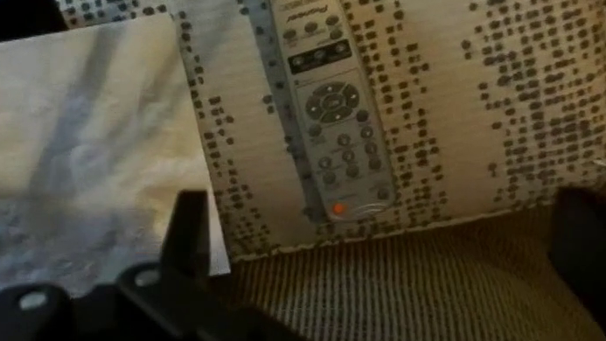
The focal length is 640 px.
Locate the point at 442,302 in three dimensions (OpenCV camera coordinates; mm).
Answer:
(88, 84, 420)

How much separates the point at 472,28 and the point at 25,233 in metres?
0.295

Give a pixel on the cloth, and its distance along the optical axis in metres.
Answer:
(59, 151), 0.370 metres

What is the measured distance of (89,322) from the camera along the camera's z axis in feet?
0.362

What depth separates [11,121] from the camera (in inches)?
14.21

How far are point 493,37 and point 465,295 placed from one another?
0.167 meters

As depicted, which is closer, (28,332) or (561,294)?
(28,332)

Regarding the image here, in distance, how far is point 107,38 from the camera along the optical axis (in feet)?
1.150

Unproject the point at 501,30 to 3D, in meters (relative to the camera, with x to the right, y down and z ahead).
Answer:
(0.114, -0.081, 0.373)

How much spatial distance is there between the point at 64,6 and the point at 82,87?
55 millimetres

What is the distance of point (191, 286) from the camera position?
0.371 ft

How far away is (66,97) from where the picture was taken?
359 mm

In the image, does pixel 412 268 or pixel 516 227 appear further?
pixel 516 227

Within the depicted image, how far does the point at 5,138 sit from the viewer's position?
1.192 ft

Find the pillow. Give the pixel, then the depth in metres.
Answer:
(487,80), 0.381 metres

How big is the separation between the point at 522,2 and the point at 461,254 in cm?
19.1

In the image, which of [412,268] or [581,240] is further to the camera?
[412,268]

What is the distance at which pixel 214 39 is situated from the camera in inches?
14.35

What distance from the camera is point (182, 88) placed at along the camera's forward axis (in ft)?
1.204
